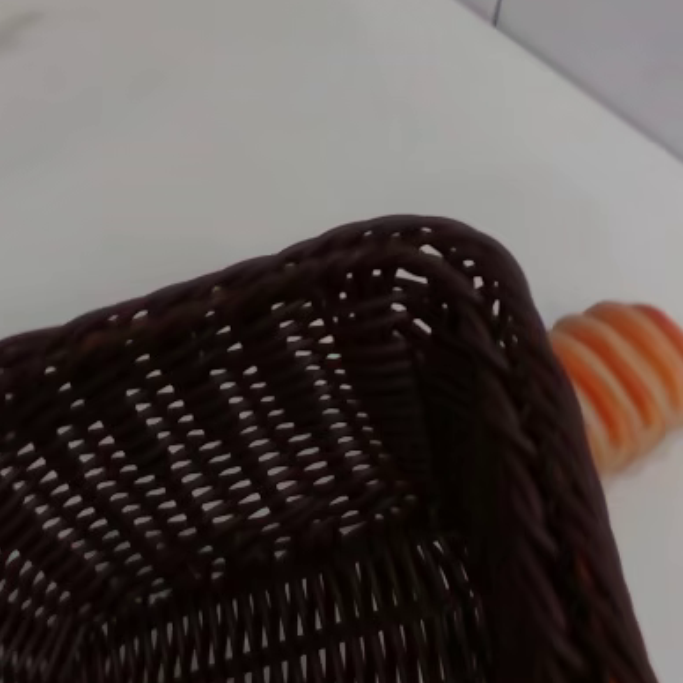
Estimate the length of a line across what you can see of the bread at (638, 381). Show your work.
Actual size ≈ 6.0 cm
Edges: (609, 301), (660, 441)
Apparent size = √((660 − 609)² + (441 − 301)²) = 149 px
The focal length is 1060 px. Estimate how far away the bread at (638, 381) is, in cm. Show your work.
Distance from the camera = focal length × actual size ÷ apparent size = 1060 × 6.0 ÷ 149 = 42.7 cm
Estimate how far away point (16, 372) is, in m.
0.299
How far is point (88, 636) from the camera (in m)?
0.349
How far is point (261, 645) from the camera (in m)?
0.347
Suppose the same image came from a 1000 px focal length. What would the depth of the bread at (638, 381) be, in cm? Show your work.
Distance from the camera = focal length × actual size ÷ apparent size = 1000 × 6.0 ÷ 149 = 40.3 cm
